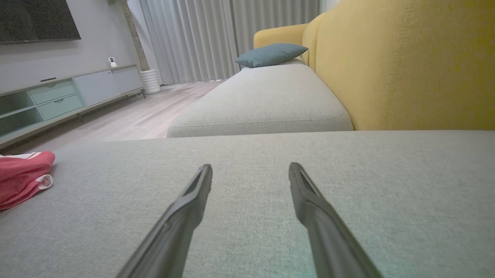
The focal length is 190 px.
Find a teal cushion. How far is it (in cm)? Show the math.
Position in the image: (275, 53)
Edge pixels: (240, 64), (302, 46)
Size in pixels = √((302 - 240)² + (64 - 46)²) = 65 px
Real size ≈ 54.2 cm
Distance = focal length × real size / size in pixels = 190 × 54.2 / 65 = 158.4 cm
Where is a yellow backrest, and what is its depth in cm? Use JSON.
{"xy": [404, 59], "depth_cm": 35.2}
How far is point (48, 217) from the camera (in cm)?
20.6
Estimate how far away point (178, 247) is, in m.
0.067
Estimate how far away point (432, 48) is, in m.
0.324
